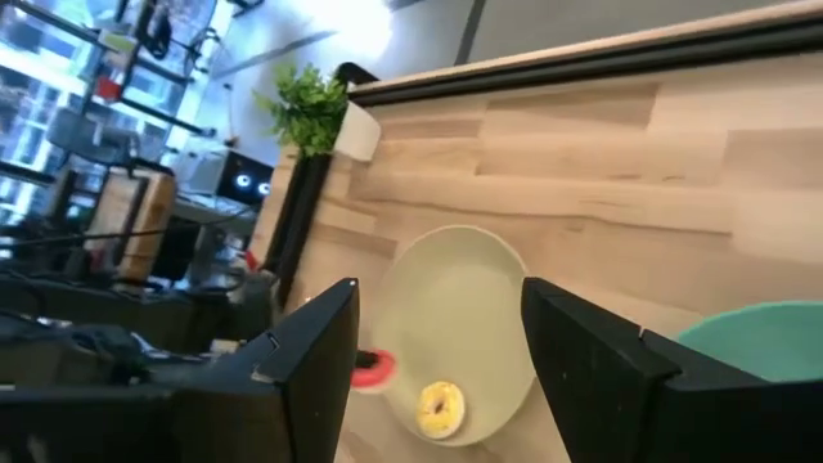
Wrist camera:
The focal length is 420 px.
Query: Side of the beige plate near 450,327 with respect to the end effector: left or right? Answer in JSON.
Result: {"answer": "right"}
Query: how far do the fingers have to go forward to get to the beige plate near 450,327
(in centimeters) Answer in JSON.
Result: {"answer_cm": 26.2}
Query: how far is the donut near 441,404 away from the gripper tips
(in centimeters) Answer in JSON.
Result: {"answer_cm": 31.1}
